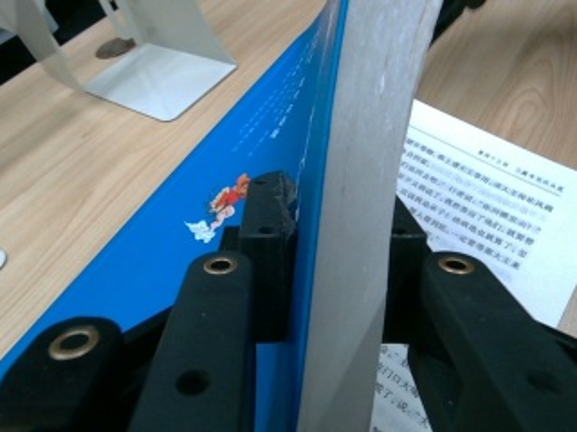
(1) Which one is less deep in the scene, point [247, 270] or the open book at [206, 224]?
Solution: point [247, 270]
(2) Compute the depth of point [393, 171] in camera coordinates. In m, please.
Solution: 0.074 metres
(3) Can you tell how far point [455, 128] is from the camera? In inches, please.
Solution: 7.3 inches
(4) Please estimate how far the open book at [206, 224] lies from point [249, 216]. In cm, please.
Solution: 7.9 centimetres
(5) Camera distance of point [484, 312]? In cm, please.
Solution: 6.3 centimetres
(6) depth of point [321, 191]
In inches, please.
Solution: 2.9 inches
